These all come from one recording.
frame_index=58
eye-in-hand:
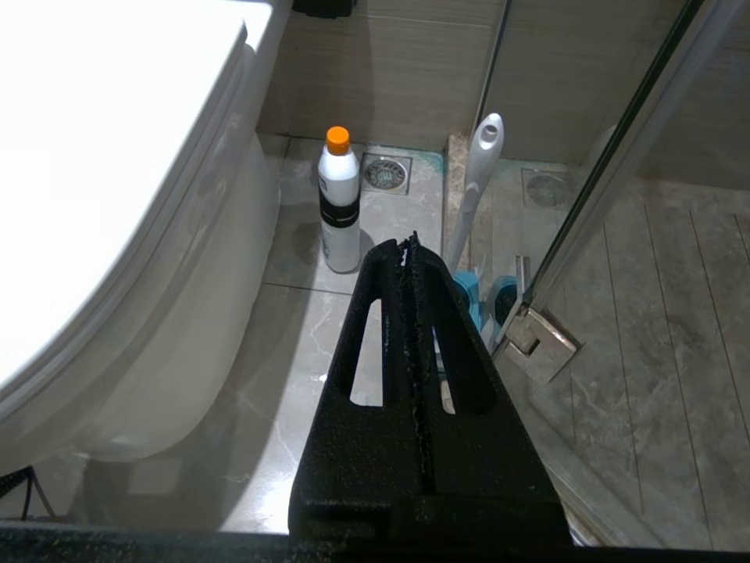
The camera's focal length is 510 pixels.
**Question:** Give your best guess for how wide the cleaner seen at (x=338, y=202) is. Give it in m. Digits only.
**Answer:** 0.059

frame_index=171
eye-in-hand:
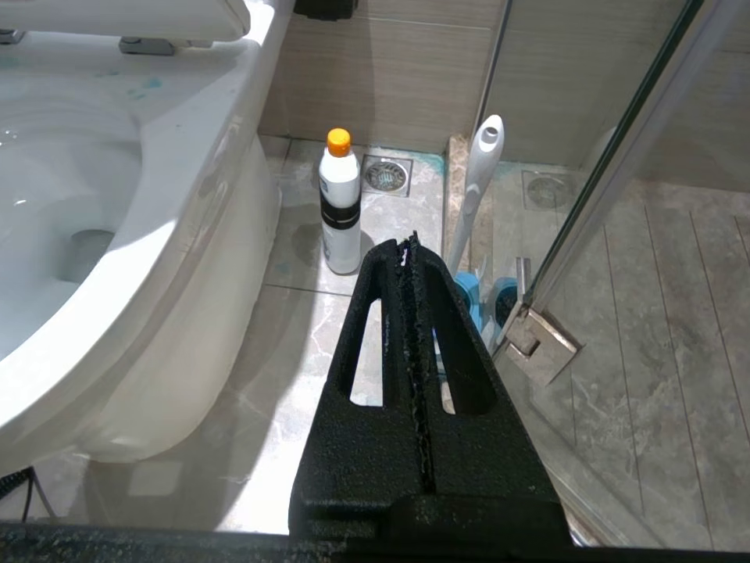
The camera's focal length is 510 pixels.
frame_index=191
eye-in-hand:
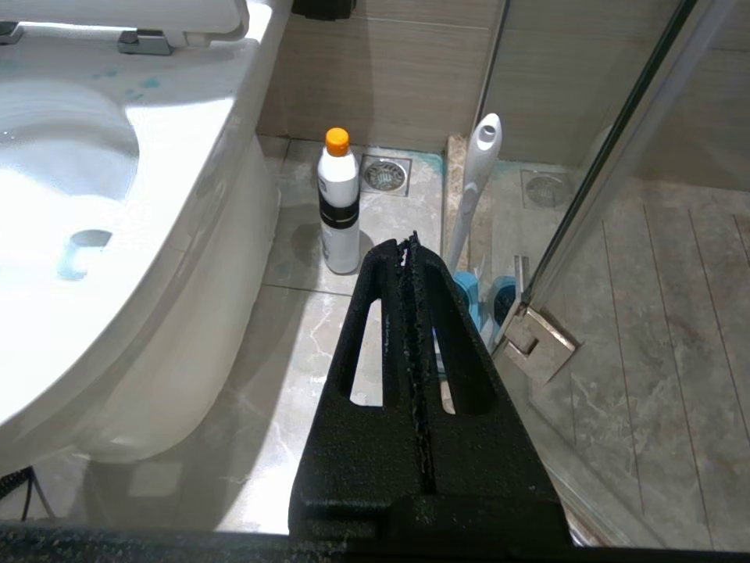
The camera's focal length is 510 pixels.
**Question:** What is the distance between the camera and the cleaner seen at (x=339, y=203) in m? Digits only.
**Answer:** 0.748

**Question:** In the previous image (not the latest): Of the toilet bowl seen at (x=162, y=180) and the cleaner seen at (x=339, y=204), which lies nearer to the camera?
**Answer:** toilet bowl

